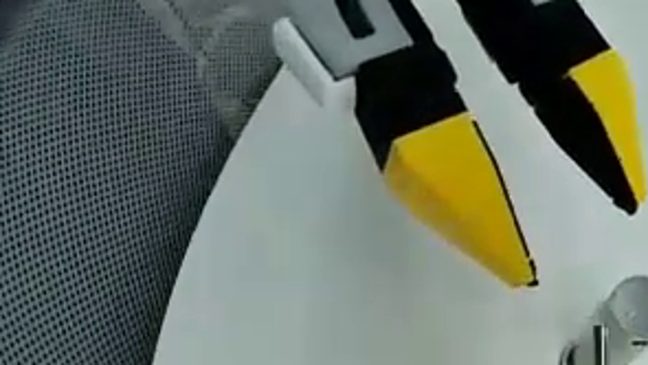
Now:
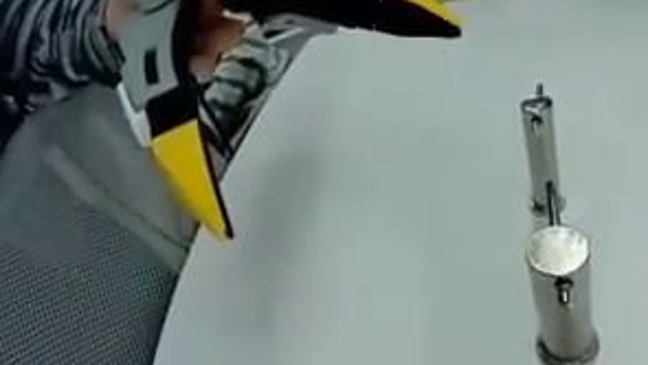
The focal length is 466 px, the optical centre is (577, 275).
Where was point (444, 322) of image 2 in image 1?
[582, 227]
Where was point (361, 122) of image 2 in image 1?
hidden
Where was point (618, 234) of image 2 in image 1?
out of view
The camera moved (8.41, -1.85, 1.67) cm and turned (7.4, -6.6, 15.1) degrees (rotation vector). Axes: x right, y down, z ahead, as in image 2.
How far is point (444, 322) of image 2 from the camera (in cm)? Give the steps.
In image 1: (582, 227)
Lens distortion: small
Corrected for the turn = (582, 227) rotated by (-7.4, 6.6, -15.1) degrees = (630, 280)
Disparity in x = 630 - 444 = 186 px
Pixels from centre = 630 - 577 = 53 px
Depth = (focal length * move right - pixels from centre * move ahead) / disparity = (466 * 8.41 - 53 * 1.67) / 186 = (3919.06 - 88.51) / 186 = 3830.55 / 186 = 20.6 cm
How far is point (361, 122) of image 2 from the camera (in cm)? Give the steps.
In image 1: hidden, so can't triangulate
Estimated depth: about 30.1 cm
